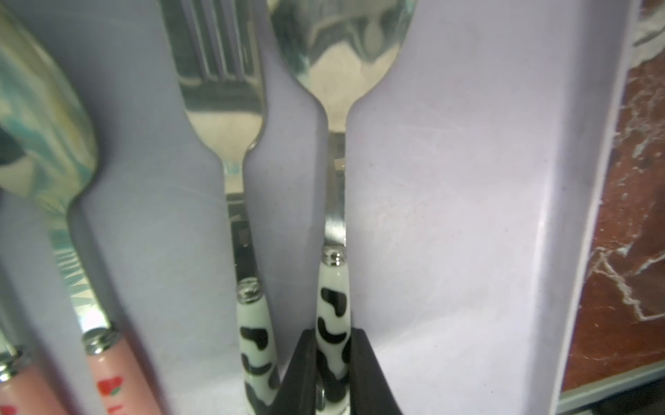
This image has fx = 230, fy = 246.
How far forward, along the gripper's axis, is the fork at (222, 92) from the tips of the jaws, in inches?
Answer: 0.5 in
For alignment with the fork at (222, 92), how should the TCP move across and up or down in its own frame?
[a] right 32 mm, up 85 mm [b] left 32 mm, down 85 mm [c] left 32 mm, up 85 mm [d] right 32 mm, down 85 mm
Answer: [c]
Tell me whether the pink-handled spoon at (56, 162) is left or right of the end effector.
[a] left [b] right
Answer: [a]
